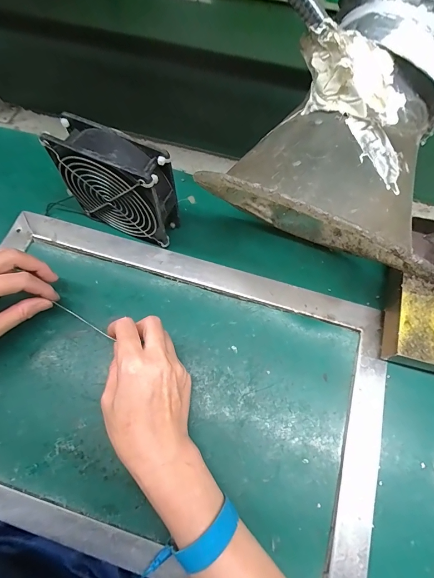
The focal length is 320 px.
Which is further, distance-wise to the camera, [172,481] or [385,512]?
[385,512]

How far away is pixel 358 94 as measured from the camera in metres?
0.209

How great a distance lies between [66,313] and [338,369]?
302mm

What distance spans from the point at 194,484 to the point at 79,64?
2.375 ft

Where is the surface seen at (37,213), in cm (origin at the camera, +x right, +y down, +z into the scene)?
(-22.6, -9.5, 39.7)

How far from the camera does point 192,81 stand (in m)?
0.579

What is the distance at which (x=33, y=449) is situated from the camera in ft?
0.996

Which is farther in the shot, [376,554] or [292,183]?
[376,554]

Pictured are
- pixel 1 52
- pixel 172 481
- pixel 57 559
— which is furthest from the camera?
pixel 1 52

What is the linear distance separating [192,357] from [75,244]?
199 mm

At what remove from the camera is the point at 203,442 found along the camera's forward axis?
308mm

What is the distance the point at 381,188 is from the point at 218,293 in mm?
202

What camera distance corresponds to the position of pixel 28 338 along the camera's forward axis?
0.343 m

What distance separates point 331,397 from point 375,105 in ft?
0.857

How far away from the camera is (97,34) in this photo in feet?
1.882

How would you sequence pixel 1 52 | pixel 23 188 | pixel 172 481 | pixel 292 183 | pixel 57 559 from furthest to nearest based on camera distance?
1. pixel 1 52
2. pixel 23 188
3. pixel 57 559
4. pixel 172 481
5. pixel 292 183

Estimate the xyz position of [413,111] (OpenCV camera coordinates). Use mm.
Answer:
(143, -130, 230)

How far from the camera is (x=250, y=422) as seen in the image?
0.316 meters

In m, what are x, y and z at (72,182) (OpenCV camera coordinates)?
(-0.156, -0.115, 0.340)

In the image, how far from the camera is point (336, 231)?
35.6 centimetres

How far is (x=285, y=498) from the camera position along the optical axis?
0.955 feet

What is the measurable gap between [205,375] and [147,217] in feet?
0.586

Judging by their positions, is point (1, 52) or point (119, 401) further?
point (1, 52)
